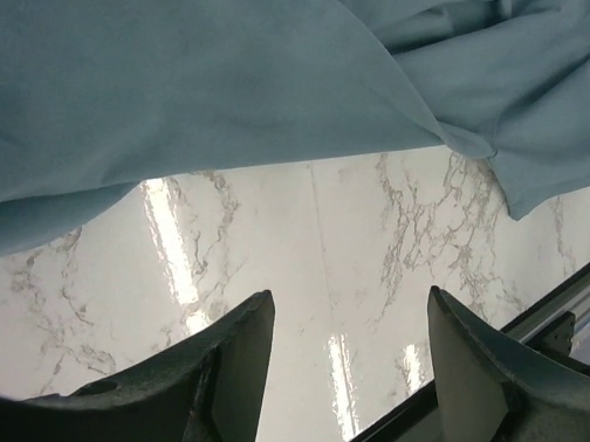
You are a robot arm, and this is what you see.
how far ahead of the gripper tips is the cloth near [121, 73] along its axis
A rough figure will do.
It's 10 cm.

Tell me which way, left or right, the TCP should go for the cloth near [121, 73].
Hmm, left.

